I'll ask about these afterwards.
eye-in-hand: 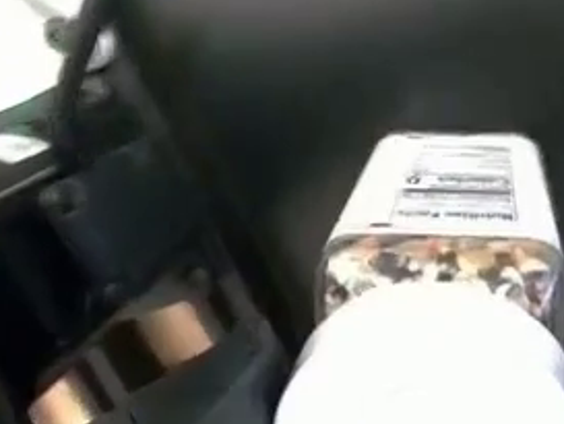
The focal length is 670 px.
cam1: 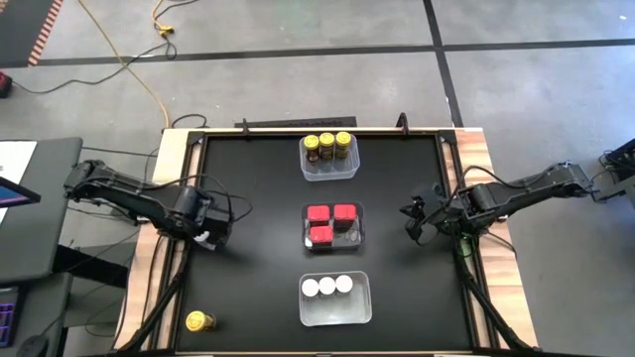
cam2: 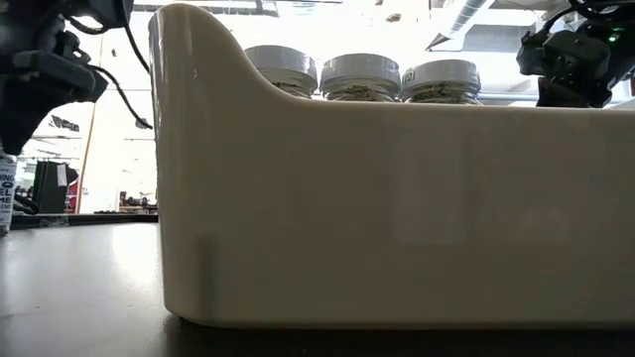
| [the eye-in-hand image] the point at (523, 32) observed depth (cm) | 16.9 |
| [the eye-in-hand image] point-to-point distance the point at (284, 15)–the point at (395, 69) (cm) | 3.4 |
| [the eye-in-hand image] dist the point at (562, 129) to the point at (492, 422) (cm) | 12.2 |
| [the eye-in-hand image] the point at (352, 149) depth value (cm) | 19.8 |
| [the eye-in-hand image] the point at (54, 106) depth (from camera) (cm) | 19.1 |
